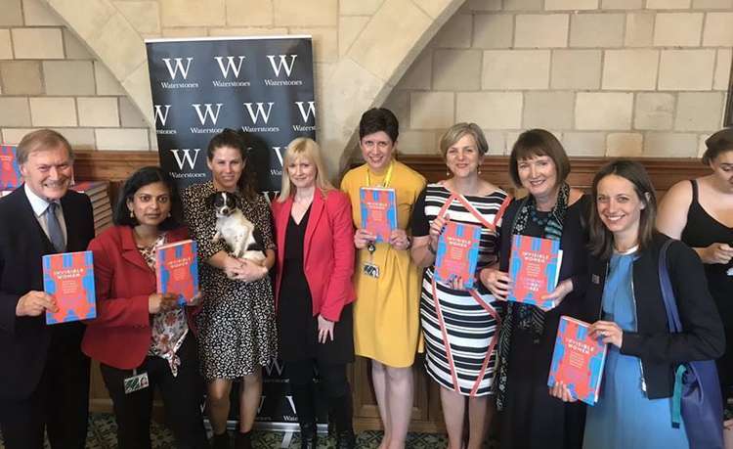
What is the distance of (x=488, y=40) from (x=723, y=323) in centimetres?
182

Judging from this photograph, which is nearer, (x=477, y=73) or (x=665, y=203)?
(x=665, y=203)

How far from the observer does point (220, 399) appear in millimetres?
2572

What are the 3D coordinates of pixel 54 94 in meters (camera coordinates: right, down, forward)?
(-1.89, -0.79, 3.29)

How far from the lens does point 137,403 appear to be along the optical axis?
2207 millimetres

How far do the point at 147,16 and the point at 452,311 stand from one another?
2129 mm

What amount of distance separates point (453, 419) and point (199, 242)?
145cm

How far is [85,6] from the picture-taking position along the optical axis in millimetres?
2811

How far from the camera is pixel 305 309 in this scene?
8.25ft

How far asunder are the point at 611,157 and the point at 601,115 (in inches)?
9.7

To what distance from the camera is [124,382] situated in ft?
7.00

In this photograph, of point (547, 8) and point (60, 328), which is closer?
point (60, 328)

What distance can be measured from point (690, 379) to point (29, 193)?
237cm

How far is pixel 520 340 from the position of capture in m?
2.13

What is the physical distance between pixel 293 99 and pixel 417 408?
185 cm

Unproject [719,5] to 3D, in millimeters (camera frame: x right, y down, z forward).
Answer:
(1886, -1169, 2900)

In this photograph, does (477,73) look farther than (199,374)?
Yes

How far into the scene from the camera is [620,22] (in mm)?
2955

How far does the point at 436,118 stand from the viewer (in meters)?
3.13

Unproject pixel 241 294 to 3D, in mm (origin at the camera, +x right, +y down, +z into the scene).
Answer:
(-557, 315, 2430)

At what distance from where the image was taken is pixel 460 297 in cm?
238
